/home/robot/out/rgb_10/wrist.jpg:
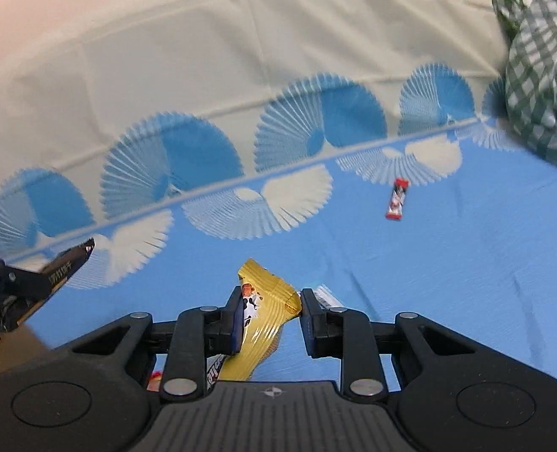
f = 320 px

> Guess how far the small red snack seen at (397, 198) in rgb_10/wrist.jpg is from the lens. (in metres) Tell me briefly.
Roughly 0.490m.
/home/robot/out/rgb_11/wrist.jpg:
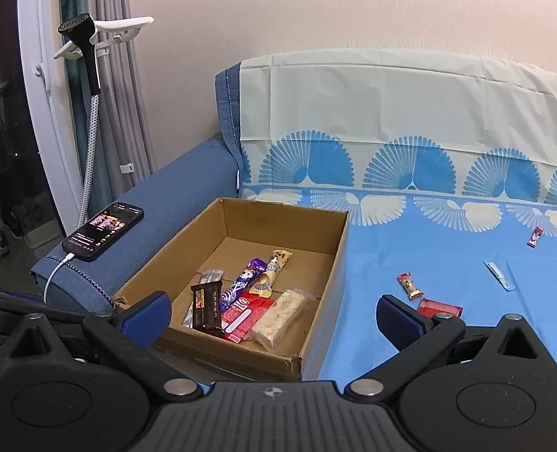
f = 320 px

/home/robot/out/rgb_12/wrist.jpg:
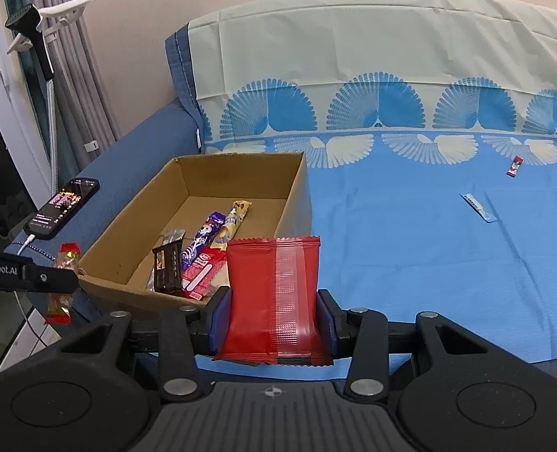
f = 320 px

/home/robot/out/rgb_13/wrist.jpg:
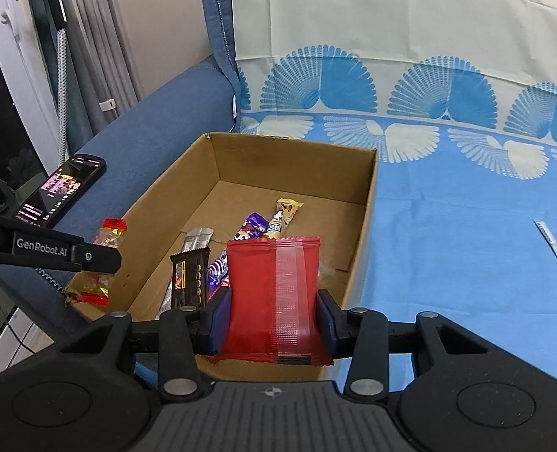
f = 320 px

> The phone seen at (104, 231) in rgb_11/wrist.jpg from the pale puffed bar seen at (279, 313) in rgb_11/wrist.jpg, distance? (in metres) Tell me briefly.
roughly 0.326m
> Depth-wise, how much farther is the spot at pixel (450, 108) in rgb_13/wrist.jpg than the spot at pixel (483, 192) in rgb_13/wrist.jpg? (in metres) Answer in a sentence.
My estimate is 0.109m.
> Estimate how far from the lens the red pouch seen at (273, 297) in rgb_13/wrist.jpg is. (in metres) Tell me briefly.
Close to 0.137m.
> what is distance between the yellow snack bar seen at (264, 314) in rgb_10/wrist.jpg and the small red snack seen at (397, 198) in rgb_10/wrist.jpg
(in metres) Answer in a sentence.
They're about 0.422m apart.
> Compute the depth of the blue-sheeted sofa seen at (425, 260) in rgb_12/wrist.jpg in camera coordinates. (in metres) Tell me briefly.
Approximately 0.478m.
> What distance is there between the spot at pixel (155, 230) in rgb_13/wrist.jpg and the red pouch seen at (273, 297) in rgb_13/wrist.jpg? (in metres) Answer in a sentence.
I get 0.341m.
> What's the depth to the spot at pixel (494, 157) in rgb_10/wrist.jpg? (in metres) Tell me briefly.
Maybe 0.538m.
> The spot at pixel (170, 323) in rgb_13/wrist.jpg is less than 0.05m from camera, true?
nope
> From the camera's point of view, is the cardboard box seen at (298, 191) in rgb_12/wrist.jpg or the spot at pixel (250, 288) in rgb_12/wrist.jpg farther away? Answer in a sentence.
I think the cardboard box seen at (298, 191) in rgb_12/wrist.jpg.
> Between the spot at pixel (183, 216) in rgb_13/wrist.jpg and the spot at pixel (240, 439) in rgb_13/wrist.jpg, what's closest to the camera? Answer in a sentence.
It looks like the spot at pixel (240, 439) in rgb_13/wrist.jpg is nearer.
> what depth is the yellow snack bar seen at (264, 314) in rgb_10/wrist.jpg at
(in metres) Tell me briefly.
Close to 0.127m.
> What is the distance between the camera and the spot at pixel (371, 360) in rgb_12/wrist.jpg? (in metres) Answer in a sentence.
I'd estimate 0.068m.
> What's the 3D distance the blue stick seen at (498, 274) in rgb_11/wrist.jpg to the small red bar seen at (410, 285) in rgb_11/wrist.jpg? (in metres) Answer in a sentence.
My estimate is 0.221m.
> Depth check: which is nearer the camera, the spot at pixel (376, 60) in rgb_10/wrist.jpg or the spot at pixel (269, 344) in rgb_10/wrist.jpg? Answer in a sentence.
The spot at pixel (269, 344) in rgb_10/wrist.jpg is closer.
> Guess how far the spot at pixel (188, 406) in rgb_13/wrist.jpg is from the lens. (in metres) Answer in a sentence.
It's 0.051m away.
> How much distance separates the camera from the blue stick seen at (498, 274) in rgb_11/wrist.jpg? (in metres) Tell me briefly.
About 0.561m from the camera.
